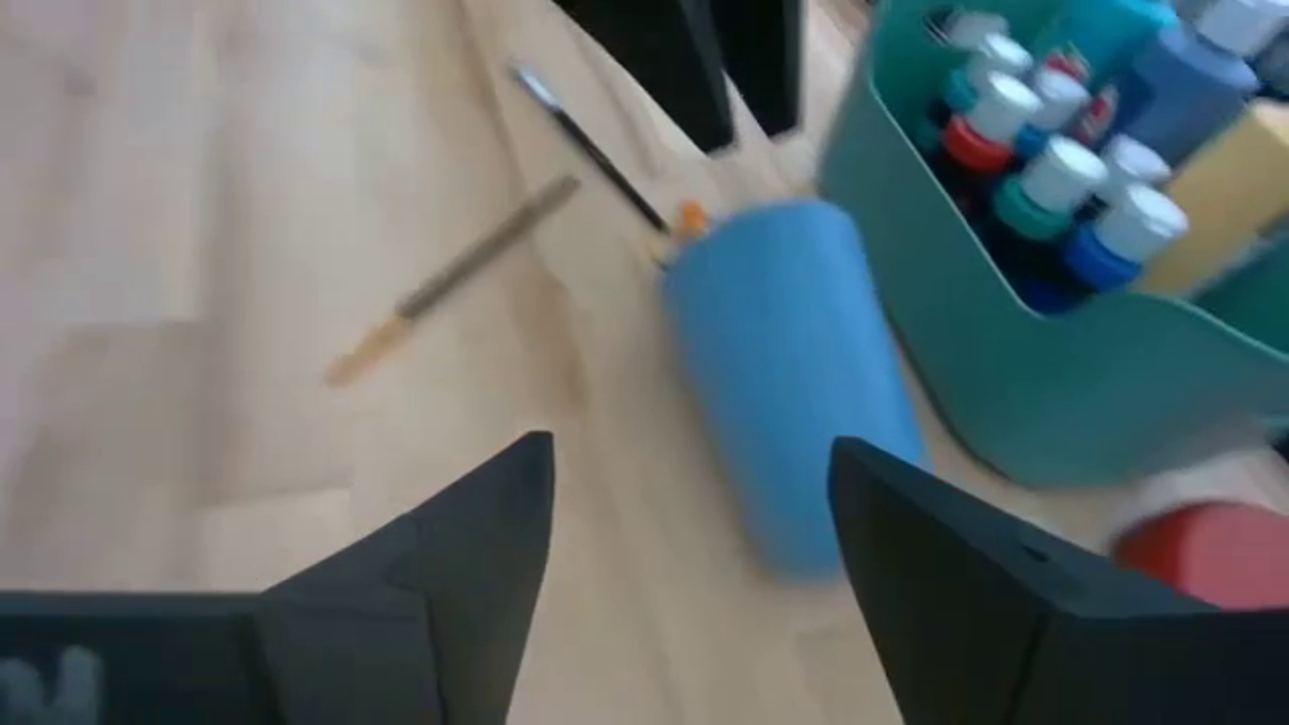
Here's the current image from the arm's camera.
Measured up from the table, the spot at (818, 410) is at 6.2 cm.
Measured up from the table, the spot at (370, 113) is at 0.0 cm.
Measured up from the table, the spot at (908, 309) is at 1.9 cm.
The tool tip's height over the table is 12.7 cm.
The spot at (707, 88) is 12.7 cm above the table.
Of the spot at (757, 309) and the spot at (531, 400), the spot at (531, 400) is lower.
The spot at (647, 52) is 12.7 cm above the table.
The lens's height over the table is 22.0 cm.
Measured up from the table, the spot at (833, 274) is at 8.2 cm.
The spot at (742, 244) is 8.0 cm above the table.
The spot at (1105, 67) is 11.0 cm above the table.
